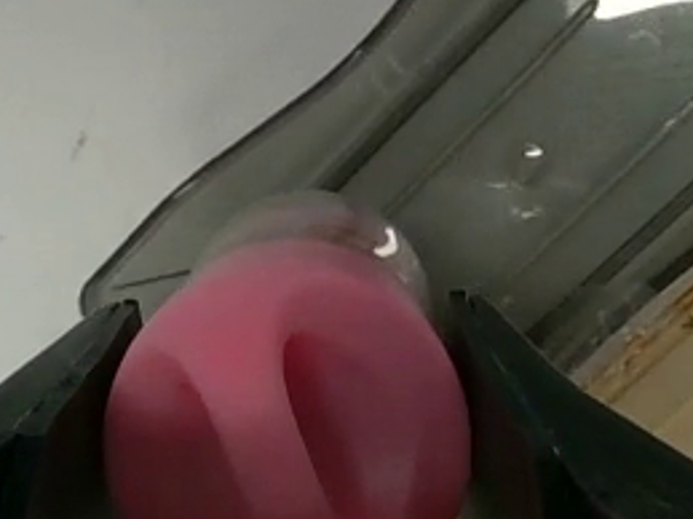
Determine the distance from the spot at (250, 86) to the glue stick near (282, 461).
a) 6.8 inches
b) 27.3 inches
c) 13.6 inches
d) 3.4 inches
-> a) 6.8 inches
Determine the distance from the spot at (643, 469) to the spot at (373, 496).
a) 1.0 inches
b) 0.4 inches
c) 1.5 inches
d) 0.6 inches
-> c) 1.5 inches
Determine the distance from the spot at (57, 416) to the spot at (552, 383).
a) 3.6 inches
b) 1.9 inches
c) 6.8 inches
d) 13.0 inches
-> b) 1.9 inches
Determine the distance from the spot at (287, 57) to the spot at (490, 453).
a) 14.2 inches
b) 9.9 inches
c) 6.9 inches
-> c) 6.9 inches
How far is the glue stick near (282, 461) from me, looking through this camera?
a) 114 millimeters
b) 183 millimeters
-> a) 114 millimeters
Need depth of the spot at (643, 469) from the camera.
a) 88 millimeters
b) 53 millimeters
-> a) 88 millimeters
